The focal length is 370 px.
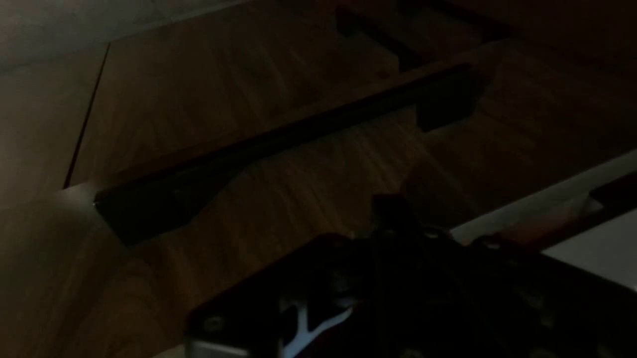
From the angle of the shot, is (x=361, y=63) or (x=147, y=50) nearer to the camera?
(x=361, y=63)

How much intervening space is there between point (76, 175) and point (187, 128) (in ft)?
0.398

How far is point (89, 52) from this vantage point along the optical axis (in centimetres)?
71.3

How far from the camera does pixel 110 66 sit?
62.4cm

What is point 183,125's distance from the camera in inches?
16.80

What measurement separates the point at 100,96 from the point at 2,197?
21.5 centimetres

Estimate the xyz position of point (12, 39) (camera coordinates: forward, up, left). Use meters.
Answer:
(0.775, 0.299, 0.653)

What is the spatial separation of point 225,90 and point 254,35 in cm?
20.6

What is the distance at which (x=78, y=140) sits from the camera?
43.5 centimetres

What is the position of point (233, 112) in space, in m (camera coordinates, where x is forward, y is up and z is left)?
(0.432, 0.081, 0.104)

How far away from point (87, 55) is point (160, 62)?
21.3cm

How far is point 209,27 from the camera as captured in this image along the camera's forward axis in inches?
28.02

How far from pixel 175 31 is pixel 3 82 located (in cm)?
31.3

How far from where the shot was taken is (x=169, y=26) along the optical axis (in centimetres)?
76.6

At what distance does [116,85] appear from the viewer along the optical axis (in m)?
0.552

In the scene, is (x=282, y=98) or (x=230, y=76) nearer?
(x=282, y=98)

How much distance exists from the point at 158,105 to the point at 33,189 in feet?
0.564

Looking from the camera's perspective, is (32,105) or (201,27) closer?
(32,105)

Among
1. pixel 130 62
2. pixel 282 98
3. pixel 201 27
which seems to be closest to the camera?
pixel 282 98

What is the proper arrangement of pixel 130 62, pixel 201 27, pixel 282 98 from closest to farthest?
pixel 282 98 < pixel 130 62 < pixel 201 27

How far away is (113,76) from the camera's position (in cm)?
58.2

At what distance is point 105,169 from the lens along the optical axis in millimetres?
377

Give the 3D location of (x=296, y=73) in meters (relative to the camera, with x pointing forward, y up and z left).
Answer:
(0.483, 0.142, 0.033)
